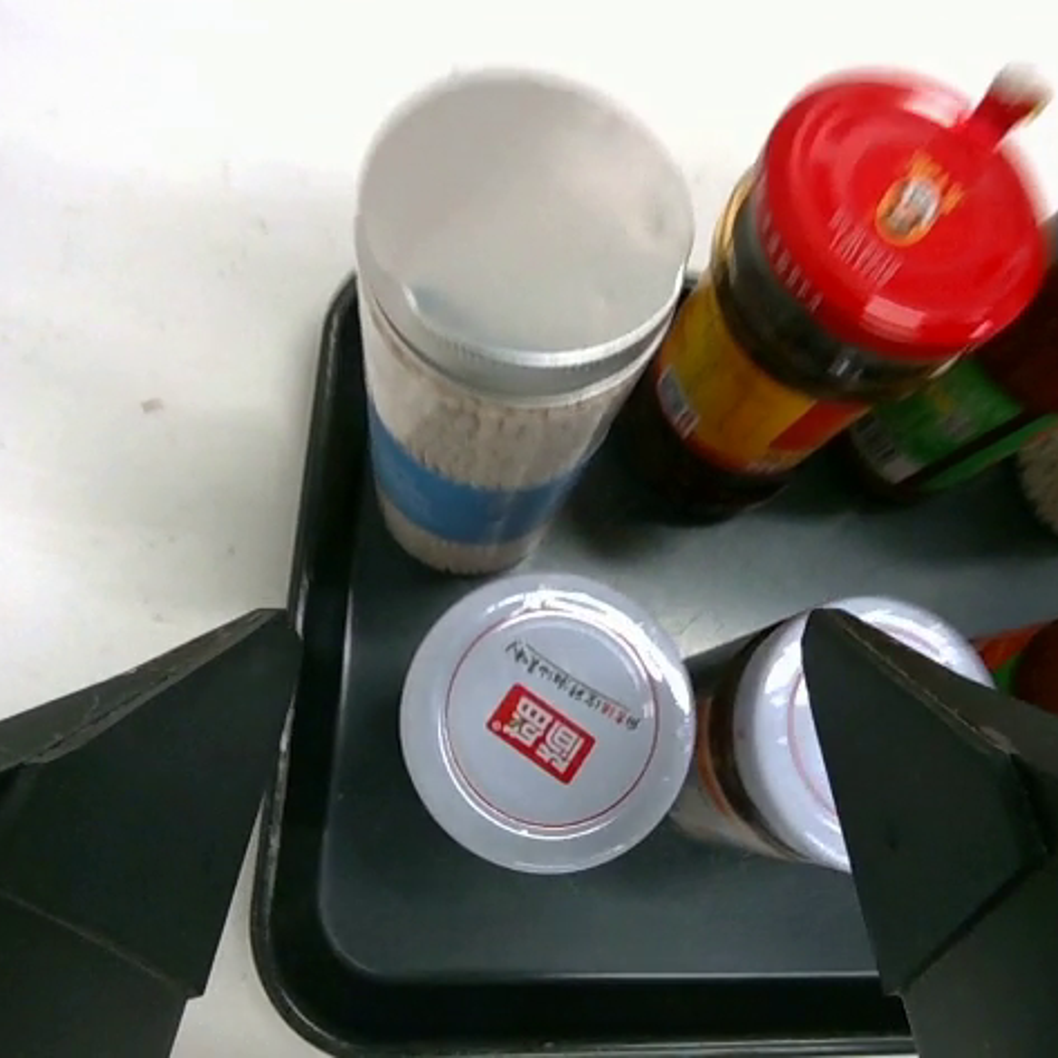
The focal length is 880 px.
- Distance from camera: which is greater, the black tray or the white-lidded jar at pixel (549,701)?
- It's the black tray.
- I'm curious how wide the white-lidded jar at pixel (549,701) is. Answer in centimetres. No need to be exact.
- Roughly 6 centimeters.
